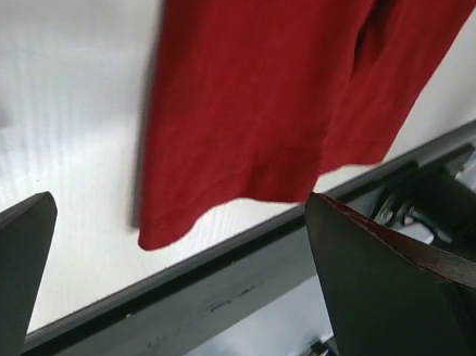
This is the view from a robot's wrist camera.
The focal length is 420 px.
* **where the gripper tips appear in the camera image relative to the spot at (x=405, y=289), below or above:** above
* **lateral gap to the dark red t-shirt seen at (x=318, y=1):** right 64 mm
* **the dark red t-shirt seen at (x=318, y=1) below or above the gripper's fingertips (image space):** above
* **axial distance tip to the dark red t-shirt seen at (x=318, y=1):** 94 mm
